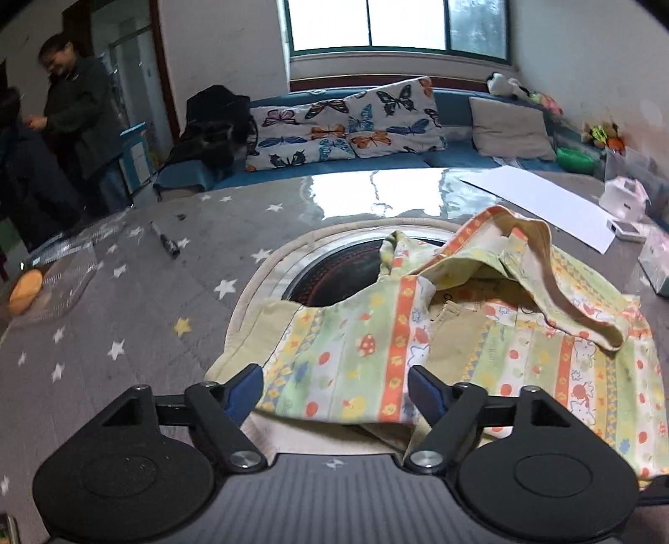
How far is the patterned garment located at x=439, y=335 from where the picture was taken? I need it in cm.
21.5 centimeters

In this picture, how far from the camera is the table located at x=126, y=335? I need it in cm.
25.2 centimeters

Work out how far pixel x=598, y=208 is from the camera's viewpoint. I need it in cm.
38.6 centimeters

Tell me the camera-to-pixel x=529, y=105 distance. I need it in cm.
155.7 centimeters

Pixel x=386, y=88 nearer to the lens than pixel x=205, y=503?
nope

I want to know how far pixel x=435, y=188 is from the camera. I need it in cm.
44.0 centimeters

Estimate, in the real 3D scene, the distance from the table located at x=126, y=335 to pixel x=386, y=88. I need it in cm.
182.0 centimeters

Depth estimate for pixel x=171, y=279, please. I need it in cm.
31.4 centimeters

